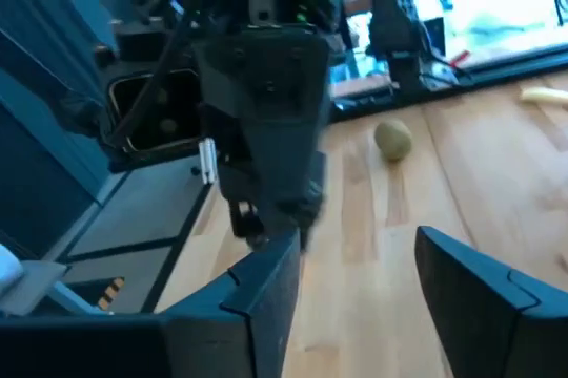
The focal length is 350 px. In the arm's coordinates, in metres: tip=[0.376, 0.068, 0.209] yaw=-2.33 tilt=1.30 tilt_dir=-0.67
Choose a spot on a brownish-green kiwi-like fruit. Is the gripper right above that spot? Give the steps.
Brownish-green kiwi-like fruit: at (394, 139)
Where the gripper would land: below the image
Gap right in the image: about 0.023 m
Gap up in the image: about 0.354 m
Image right, in the arm's axes = (cos(yaw), sin(yaw)) = (cos(-2.33), sin(-2.33)) = (-0.688, -0.725)
Image up, in the arm's axes = (-sin(yaw), cos(yaw)) = (0.725, -0.688)
Move = gap right * image right + gap up * image up = 0.023 * (-0.688, -0.725) + 0.354 * (0.725, -0.688) = (0.241, -0.260) m
New position = tip + move = (0.376, 0.068) + (0.241, -0.260) = (0.617, -0.192) m
Length of the move = sqrt(0.241^2 + (-0.260)^2) = 0.355 m
Lined up (within 0.02 m)? 0.355 >= 0.02, so no
